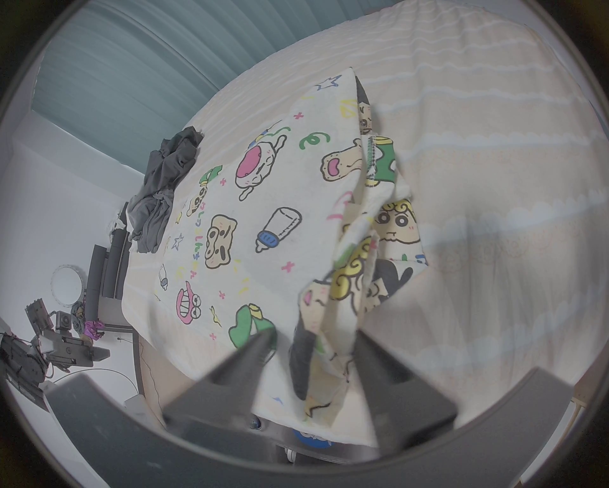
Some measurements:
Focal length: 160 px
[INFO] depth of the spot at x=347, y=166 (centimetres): 9
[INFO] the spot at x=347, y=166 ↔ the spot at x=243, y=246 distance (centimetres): 9
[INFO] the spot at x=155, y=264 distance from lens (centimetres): 32
